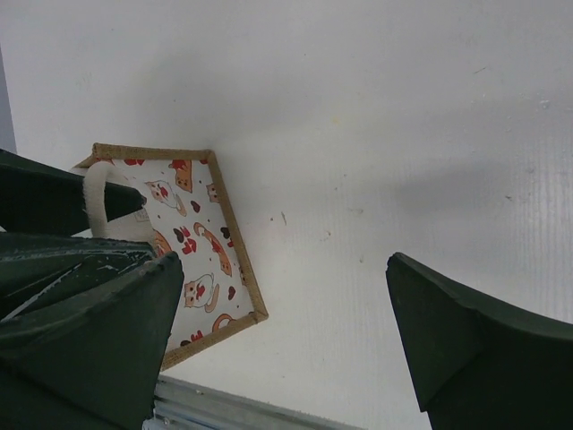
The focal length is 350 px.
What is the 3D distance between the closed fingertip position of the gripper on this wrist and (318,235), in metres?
0.225

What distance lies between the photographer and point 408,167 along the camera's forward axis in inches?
12.52

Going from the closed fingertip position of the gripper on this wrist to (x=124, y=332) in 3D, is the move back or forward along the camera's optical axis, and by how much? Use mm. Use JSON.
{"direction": "back", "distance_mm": 53}

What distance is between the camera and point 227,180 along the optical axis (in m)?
0.425

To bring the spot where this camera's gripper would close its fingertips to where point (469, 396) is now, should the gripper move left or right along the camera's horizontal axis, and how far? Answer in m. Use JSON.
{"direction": "right", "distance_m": 0.045}

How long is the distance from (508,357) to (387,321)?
0.958 feet

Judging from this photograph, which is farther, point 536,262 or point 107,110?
point 107,110

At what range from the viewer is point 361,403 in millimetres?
369

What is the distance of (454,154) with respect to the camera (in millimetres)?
297

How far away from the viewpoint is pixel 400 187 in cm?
32.4

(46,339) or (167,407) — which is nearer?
(46,339)

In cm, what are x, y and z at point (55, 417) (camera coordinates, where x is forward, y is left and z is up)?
(7.2, 4.8, -4.1)

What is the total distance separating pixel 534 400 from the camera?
0.064 metres

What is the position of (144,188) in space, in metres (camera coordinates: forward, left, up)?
(0.332, 0.137, 0.028)

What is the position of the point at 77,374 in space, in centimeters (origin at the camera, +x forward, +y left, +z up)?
(7.4, 4.5, -3.4)

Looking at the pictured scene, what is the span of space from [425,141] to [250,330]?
29.7 centimetres

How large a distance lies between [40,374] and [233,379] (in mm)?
440

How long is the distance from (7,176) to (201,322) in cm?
21.2

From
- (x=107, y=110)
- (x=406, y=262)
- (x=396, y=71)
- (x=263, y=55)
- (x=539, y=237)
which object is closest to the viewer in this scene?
(x=406, y=262)

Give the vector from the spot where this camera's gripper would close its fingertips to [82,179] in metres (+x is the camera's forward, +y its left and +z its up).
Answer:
(0.057, 0.121, 0.040)

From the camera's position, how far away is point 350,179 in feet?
1.139

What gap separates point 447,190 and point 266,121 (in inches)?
7.96

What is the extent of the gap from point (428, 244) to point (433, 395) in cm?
23.2

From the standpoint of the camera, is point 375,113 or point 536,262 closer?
point 536,262

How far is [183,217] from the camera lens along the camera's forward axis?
1.203ft

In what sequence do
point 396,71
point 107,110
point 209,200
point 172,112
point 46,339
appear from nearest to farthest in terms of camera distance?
point 46,339 → point 396,71 → point 209,200 → point 172,112 → point 107,110

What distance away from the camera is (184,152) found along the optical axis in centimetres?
40.1
